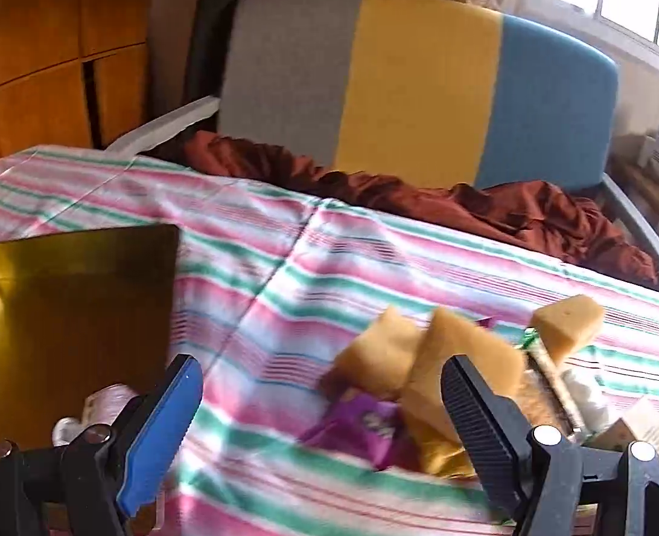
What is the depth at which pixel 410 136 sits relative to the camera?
2.958 feet

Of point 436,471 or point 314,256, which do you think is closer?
point 436,471

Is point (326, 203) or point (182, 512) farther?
point (326, 203)

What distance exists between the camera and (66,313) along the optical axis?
0.966 ft

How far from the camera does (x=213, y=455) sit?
0.221 meters

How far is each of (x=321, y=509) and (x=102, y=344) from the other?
0.224 metres

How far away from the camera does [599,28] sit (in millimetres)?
825

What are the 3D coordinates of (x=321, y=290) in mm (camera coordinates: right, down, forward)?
(-8, 22, 361)

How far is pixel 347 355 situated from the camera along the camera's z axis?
26.6 cm

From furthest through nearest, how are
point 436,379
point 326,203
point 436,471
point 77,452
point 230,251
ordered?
1. point 326,203
2. point 230,251
3. point 436,471
4. point 436,379
5. point 77,452

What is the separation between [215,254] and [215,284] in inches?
1.84

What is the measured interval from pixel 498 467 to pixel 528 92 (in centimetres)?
98.3

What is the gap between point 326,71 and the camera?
88.8cm

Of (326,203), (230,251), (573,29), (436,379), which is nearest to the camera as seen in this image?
(436,379)

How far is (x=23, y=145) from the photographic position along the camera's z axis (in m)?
0.782

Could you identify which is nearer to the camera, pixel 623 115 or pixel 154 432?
pixel 154 432

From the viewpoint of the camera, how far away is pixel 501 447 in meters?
0.071

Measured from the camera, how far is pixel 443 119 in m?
0.861

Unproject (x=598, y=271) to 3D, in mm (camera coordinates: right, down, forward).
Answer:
(509, 10, 567)

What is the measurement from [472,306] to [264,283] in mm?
214

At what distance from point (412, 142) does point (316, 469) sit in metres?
0.855

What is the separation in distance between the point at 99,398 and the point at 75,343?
0.105 meters

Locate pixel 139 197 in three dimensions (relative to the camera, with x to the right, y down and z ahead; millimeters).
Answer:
(-268, -98, 469)
